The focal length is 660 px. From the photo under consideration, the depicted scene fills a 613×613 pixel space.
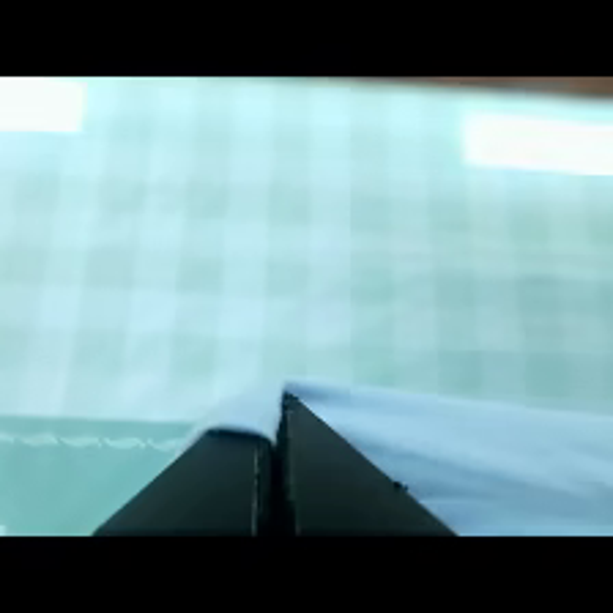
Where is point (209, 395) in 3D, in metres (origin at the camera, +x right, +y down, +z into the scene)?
(-0.063, 0.065, 0.544)

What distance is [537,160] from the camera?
24.99 inches

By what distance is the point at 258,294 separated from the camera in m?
0.579

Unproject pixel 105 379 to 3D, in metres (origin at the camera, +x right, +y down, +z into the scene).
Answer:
(-0.148, 0.051, 0.541)

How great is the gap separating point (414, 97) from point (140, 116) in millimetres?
265

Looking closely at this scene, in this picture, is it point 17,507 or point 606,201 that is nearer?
point 17,507

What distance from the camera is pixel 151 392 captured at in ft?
1.775

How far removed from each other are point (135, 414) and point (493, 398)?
301 millimetres

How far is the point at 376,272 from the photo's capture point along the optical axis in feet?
1.948

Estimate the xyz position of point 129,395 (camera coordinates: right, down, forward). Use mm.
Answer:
(-127, 64, 538)

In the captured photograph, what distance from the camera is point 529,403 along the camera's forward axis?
0.562 metres

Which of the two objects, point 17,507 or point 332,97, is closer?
point 17,507

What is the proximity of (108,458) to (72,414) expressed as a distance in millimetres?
46

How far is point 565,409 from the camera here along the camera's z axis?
0.564 meters

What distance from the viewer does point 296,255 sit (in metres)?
0.594

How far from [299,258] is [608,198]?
0.996 ft

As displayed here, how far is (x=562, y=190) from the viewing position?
627mm

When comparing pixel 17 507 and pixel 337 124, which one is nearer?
pixel 17 507

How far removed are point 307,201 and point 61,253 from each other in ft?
0.733

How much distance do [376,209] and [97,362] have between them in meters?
0.284

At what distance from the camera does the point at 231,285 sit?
22.78 inches
